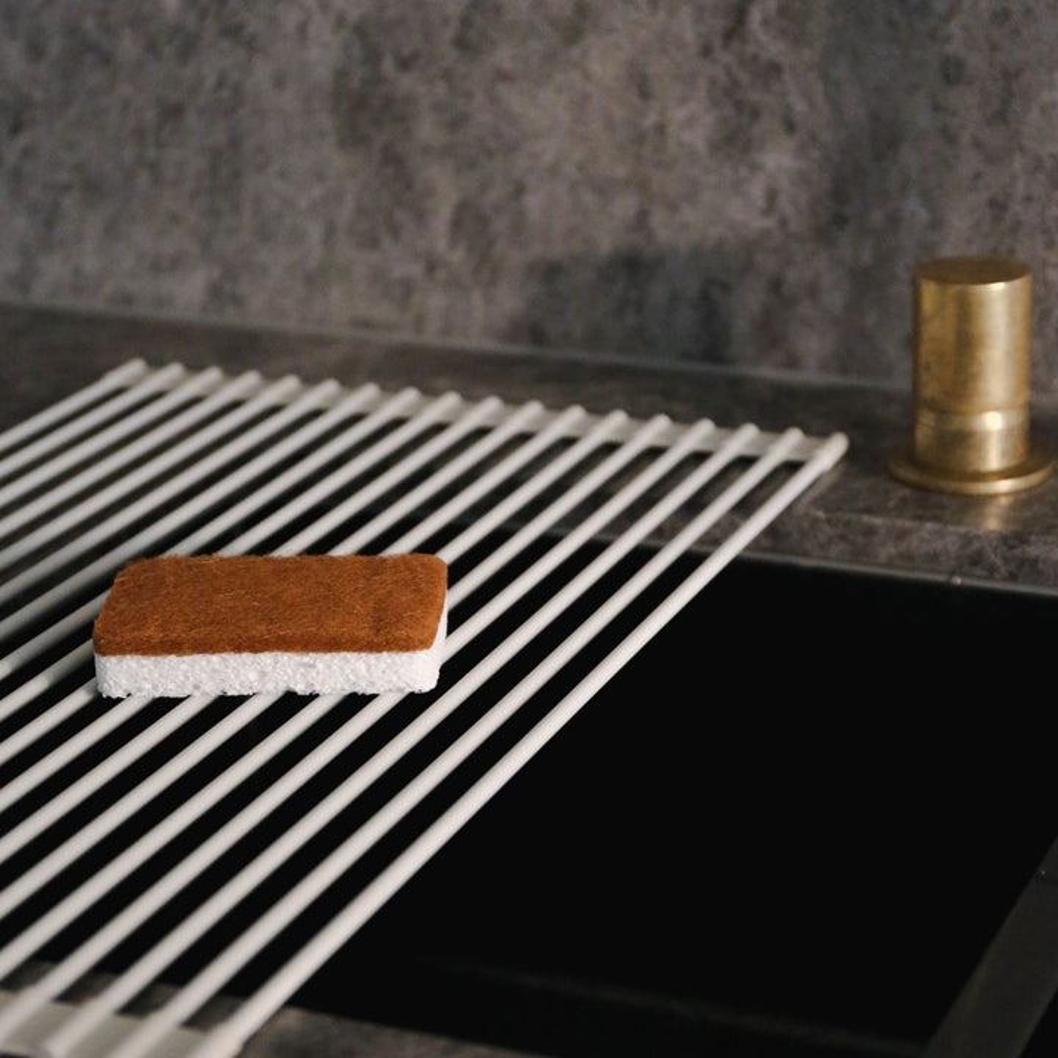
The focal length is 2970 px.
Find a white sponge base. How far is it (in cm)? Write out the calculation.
Pixel: (269, 673)
Opposite edges: (96, 676), (440, 664)
Size in the image = √((440 − 96)² + (676 − 664)²) = 344 px
Physical size ≈ 10.8 cm
Depth = focal length × physical size / size in the image = 2970 × 10.8 / 344 = 93.2 cm
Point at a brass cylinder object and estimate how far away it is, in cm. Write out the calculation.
Pixel: (972, 378)
Opposite edges: (972, 492), (974, 257)
Size in the image = √((974 − 972)² + (492 − 257)²) = 235 px
Physical size ≈ 8.4 cm
Depth = focal length × physical size / size in the image = 2970 × 8.4 / 235 = 106.2 cm
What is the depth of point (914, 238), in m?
1.159
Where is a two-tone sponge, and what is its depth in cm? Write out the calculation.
Pixel: (272, 625)
Opposite edges: (93, 634), (445, 619)
Size in the image = √((445 − 93)² + (634 − 619)²) = 352 px
Physical size ≈ 11.1 cm
Depth = focal length × physical size / size in the image = 2970 × 11.1 / 352 = 93.7 cm
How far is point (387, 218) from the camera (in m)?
1.262
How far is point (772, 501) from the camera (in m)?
1.054
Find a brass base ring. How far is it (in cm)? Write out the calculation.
Pixel: (973, 481)
Opposite edges: (889, 472), (1049, 475)
Size in the image = √((1049 − 889)² + (475 − 472)²) = 160 px
Physical size ≈ 5.8 cm
Depth = focal length × physical size / size in the image = 2970 × 5.8 / 160 = 107.7 cm
